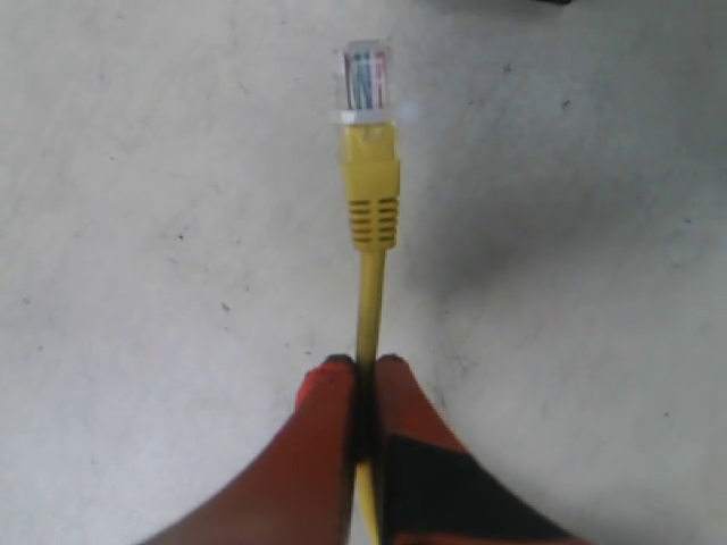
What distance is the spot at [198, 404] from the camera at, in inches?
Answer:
6.3 inches
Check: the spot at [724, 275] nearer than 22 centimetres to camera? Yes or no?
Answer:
yes
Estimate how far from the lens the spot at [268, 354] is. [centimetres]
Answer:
15.8 centimetres
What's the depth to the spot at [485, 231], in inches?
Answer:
6.1 inches
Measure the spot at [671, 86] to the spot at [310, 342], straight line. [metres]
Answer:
0.120 metres
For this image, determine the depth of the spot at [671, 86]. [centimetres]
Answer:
15.2 centimetres
